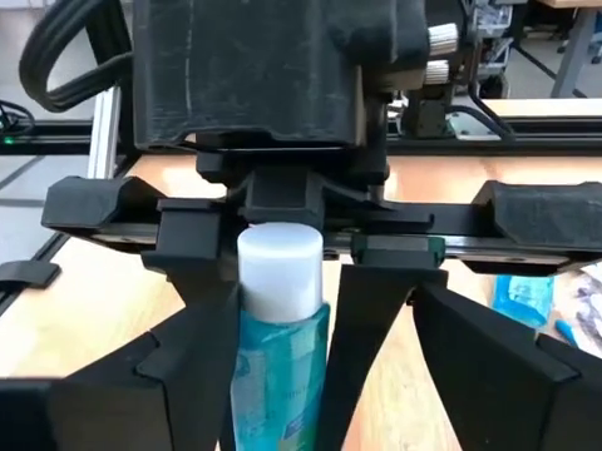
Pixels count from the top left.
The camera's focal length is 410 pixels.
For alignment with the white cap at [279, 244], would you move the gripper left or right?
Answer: Confirmed: left.
